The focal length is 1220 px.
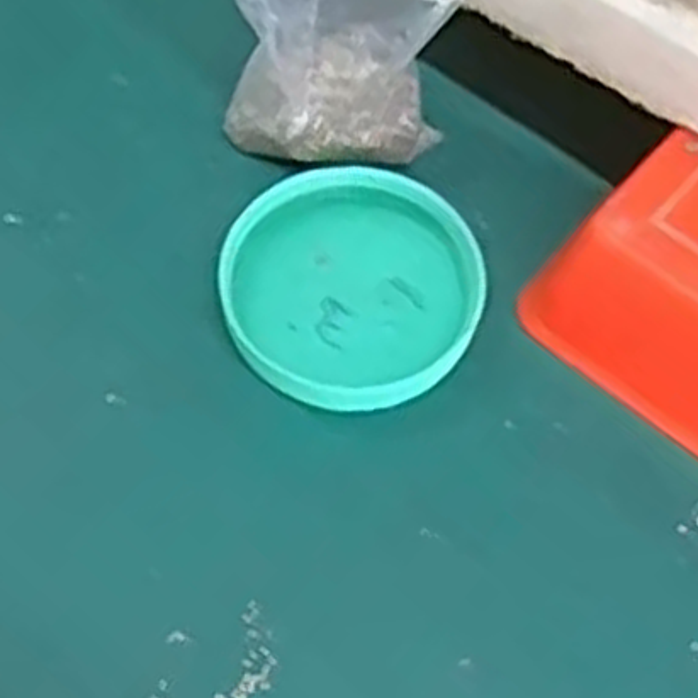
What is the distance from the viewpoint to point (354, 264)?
32.7 cm

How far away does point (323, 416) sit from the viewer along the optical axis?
0.31 meters

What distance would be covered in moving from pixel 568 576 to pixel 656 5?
135mm

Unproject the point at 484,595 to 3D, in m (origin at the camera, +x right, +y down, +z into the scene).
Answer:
(0.032, 0.058, 0.288)

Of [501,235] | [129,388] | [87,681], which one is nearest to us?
[87,681]

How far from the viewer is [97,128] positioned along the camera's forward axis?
353 mm

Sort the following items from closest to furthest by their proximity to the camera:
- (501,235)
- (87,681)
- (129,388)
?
(87,681) → (129,388) → (501,235)

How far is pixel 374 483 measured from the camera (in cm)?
30.0

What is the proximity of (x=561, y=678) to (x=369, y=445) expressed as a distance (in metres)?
0.07

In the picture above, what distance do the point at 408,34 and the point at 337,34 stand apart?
19 mm

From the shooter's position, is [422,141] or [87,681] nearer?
[87,681]

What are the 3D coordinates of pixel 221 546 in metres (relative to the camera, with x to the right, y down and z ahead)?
(-0.031, 0.047, 0.291)

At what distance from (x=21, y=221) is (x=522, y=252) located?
0.450ft

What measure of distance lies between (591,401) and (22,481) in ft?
0.47

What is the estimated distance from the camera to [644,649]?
0.28 metres

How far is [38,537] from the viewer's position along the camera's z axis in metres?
0.29

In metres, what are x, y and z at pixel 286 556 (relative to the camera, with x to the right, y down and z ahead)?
(-0.015, 0.050, 0.289)

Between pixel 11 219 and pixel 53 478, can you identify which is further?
pixel 11 219

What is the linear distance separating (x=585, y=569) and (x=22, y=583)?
0.441 feet

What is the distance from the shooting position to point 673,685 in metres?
0.28

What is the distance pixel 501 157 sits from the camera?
0.35m

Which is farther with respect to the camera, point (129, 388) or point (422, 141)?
point (422, 141)

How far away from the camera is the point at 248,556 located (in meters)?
0.29
